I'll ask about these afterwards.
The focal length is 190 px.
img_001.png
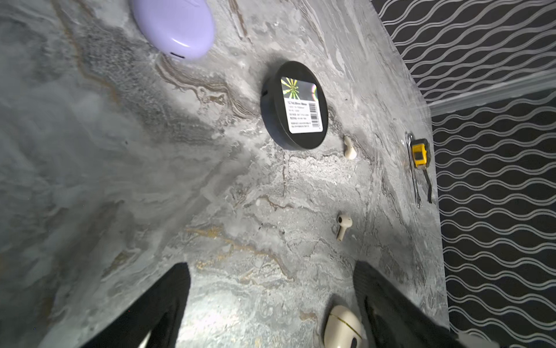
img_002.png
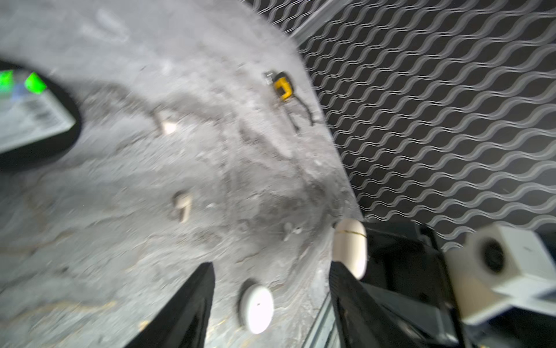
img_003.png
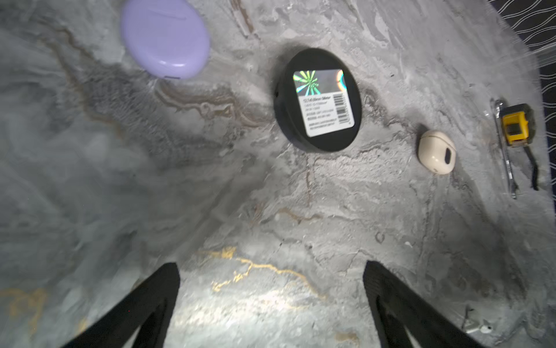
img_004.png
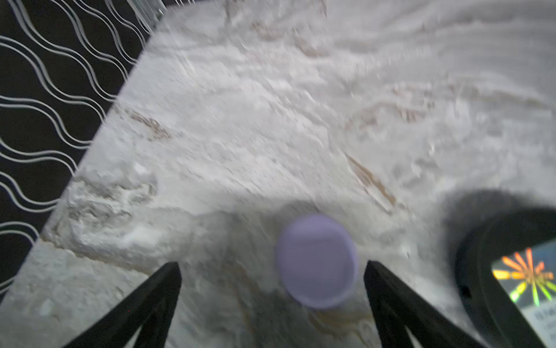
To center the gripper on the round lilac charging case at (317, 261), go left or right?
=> right
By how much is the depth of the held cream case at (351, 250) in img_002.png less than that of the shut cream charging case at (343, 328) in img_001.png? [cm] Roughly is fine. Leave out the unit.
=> 5
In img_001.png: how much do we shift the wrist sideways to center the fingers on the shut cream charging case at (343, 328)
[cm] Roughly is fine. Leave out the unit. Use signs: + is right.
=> 7
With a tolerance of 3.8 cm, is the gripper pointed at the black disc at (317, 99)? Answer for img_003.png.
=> no
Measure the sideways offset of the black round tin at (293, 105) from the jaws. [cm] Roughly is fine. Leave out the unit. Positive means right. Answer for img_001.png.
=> 2
